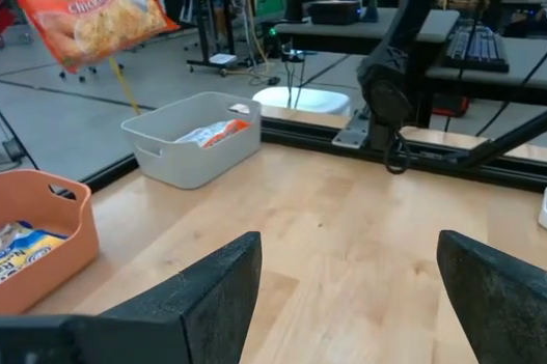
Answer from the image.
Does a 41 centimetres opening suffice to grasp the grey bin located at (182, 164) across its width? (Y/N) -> Y
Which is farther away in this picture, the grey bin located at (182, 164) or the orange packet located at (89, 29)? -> the grey bin
